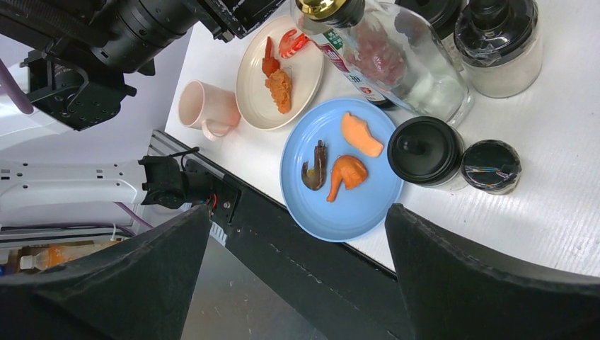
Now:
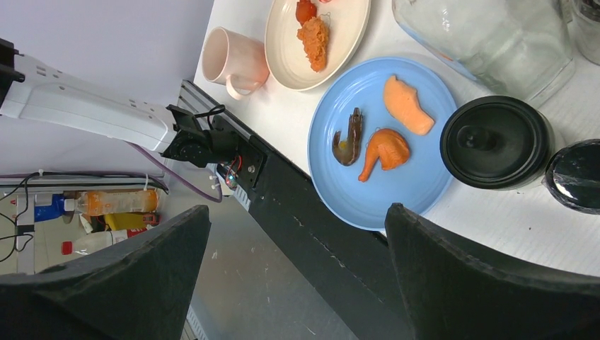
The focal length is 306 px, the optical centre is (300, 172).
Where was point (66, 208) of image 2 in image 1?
[22, 266]
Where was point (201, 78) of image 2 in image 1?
[175, 125]
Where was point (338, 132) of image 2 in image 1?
[306, 163]
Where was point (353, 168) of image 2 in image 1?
[321, 191]
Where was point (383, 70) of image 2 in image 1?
[339, 108]
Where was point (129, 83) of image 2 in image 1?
[100, 133]
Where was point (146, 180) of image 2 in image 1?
[114, 230]
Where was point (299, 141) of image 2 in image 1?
[271, 174]
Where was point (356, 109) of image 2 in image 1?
[320, 141]
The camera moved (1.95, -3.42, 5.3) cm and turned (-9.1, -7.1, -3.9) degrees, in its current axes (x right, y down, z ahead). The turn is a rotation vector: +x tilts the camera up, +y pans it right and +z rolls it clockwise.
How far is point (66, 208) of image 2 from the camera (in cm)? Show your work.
Same point in image 1: (22, 266)
Lens distortion: small
Corrected for the turn = (22, 266) rotated by (9.1, 7.1, 3.9) degrees = (88, 193)
Parallax in x = 88 − 66 = 22 px
Pixels from centre = 88 − 300 = -212 px
Depth = (focal length × move right − pixels from centre × move ahead) / parallax = (306 × 1.95 − (-212) × 5.3) / 22 = (596.7 − (-1123.6)) / 22 = 1720.3 / 22 = 78.2 cm
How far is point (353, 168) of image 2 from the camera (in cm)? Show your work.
Same point in image 1: (321, 191)
Lens distortion: small
Corrected for the turn = (321, 191) rotated by (9.1, 7.1, 3.9) degrees = (360, 145)
Parallax in y = 145 − 168 = -23 px
Pixels from centre = 145 − 172 = -27 px
Depth = (focal length × move down − pixels from centre × move ahead) / parallax = (306 × (-3.42) − (-27) × 5.3) / (-23) = (-1046.52 − (-143.1)) / (-23) = -903.42 / (-23) = 39.3 cm
